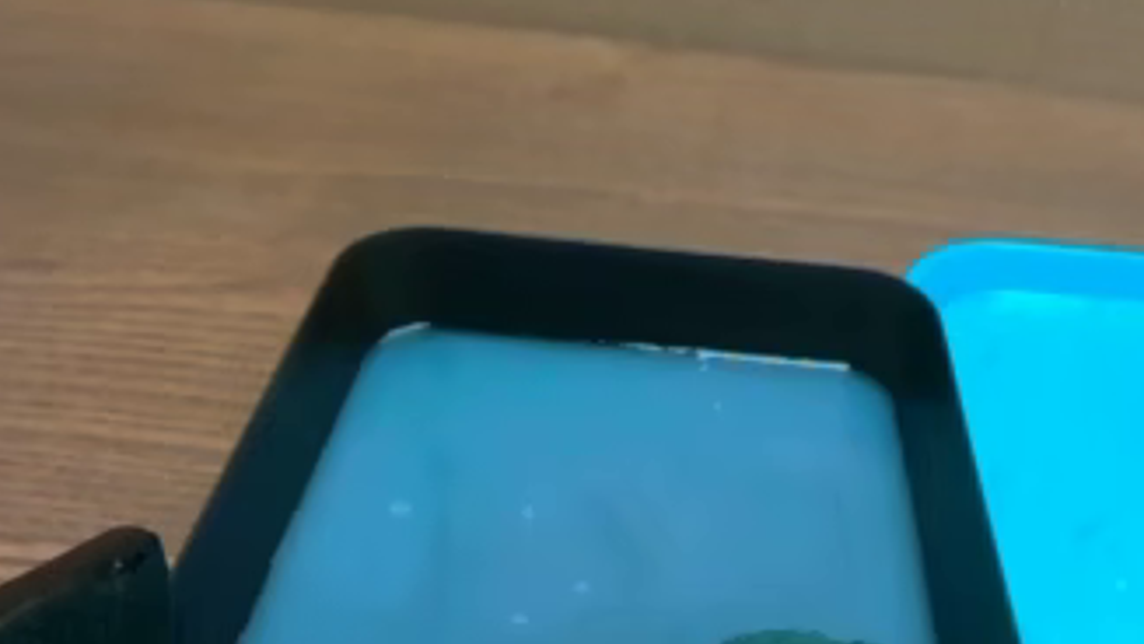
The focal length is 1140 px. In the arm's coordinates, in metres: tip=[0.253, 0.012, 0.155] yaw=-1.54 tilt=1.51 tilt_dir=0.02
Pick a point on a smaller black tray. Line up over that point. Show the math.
Smaller black tray: at (620, 278)
Where the gripper would land: below the image
Error right in the image ≈ -0.019 m
Error up in the image ≈ 0.243 m
Image right, in the arm's axes = (cos(yaw), sin(yaw)) = (cos(-1.54), sin(-1.54)) = (0.031, -1.000)
Image up, in the arm's axes = (-sin(yaw), cos(yaw)) = (1.000, 0.031)
Move = error right × image right + error up × image up = -0.019 × (0.031, -1.000) + 0.243 × (1.000, 0.031) = (0.242, 0.027) m
Goal = tip + move = (0.253, 0.012) + (0.242, 0.027) = (0.495, 0.039) m
Length of the move = √(0.242² + 0.027²) = 0.244 m
Lined up before the move (within 0.02 m)? 0.244 ≥ 0.02, so no
